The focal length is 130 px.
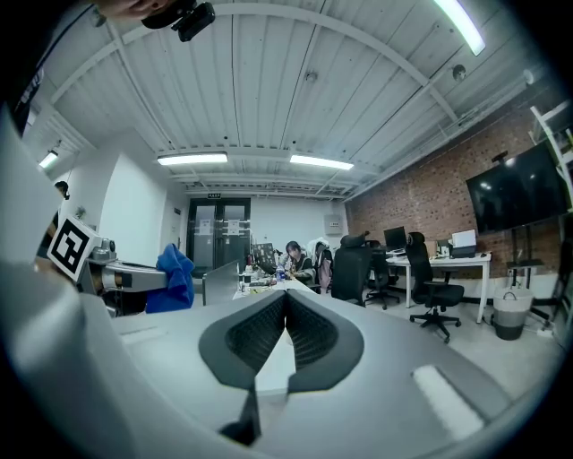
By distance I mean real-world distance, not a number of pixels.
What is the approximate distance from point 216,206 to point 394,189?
4615 mm

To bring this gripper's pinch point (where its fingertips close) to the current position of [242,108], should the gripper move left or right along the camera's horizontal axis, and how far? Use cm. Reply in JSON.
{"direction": "left", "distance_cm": 59.2}

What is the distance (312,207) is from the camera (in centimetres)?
412.6

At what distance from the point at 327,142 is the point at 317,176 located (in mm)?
1101

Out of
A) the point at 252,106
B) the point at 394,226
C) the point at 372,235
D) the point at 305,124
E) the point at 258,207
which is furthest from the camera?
the point at 258,207

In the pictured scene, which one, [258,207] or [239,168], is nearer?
[239,168]

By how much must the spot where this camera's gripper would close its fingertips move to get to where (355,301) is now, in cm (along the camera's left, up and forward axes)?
(-48.0, -48.0, 70.2)

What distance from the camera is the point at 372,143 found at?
6.862 ft

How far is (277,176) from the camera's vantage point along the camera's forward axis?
2952 mm

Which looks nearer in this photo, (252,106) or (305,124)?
(252,106)

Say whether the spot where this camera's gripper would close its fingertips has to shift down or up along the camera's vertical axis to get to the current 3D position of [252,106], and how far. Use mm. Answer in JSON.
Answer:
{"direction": "up", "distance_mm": 1611}

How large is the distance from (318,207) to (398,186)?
7.512ft

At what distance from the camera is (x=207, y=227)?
3576 mm

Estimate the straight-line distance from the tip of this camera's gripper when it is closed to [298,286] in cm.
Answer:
114.9

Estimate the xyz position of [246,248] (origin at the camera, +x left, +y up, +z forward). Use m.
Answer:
(1.123, -0.671, 3.645)

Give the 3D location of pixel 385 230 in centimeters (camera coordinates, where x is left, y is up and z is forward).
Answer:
(-200.3, -12.9, 242.9)

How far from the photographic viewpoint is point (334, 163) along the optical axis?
7.168ft

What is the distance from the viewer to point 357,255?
112.4 cm

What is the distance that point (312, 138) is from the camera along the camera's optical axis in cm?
207.7

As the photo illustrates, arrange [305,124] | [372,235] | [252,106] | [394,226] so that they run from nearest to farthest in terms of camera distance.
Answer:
[252,106] < [305,124] < [394,226] < [372,235]

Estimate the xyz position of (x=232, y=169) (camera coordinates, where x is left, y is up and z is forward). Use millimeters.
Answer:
(1236, 1230, 2826)

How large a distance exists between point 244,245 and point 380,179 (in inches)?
150.81

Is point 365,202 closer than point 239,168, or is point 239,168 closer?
point 239,168

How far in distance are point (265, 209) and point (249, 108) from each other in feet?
8.753

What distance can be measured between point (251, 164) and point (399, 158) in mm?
3315

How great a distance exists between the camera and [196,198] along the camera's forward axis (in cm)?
365.7

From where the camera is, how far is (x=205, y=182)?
122.78 inches
